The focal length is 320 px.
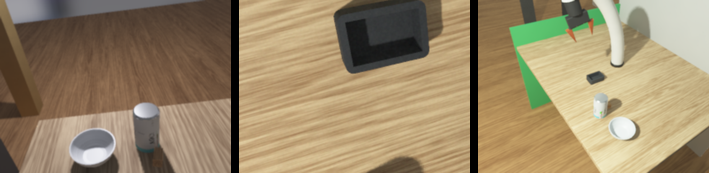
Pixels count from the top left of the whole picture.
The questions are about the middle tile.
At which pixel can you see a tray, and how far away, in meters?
(382, 34), 0.365 meters

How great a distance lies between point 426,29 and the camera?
343 mm

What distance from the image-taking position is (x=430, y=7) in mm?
366

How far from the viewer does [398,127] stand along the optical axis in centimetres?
42.3

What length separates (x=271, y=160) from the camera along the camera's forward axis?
408mm

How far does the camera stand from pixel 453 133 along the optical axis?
0.44 m

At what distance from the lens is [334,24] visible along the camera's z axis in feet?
1.16

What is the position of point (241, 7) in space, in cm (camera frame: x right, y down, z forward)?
(-11.2, -7.9, 33.2)

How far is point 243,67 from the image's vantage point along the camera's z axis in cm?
35.7

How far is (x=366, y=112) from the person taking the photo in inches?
15.97
